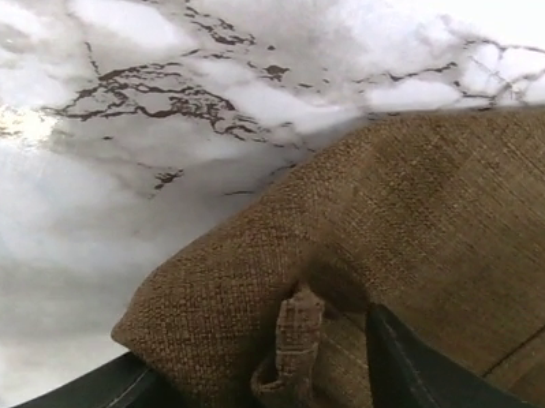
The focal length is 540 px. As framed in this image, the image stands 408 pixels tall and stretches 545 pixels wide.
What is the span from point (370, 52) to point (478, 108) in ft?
0.111

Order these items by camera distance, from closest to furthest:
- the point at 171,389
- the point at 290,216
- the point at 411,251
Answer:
the point at 171,389, the point at 290,216, the point at 411,251

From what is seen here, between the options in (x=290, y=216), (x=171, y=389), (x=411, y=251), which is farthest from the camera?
(x=411, y=251)

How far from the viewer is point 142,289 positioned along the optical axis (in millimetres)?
118

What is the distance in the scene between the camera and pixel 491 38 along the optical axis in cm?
12.9

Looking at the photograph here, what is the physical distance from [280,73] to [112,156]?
43 millimetres

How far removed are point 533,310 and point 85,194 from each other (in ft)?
0.448

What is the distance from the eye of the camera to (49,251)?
0.445 ft

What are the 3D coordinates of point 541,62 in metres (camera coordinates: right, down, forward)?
(0.068, -0.036, 0.134)

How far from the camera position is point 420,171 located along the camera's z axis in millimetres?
136

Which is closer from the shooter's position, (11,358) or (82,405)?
(82,405)

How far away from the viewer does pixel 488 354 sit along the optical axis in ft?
0.555

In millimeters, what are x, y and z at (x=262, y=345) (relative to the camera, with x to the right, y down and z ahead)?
(-2, 33, 121)

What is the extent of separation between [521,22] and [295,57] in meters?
0.056

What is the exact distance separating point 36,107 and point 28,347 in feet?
0.221

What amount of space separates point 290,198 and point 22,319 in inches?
3.11

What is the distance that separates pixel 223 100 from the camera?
12.6cm

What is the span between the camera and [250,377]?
0.396 ft

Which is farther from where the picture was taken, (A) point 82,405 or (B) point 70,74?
(B) point 70,74

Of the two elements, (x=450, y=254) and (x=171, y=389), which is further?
(x=450, y=254)

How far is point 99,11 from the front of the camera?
11.4 cm

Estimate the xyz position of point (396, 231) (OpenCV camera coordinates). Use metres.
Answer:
(0.033, 0.007, 0.141)

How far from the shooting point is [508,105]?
13.8 centimetres
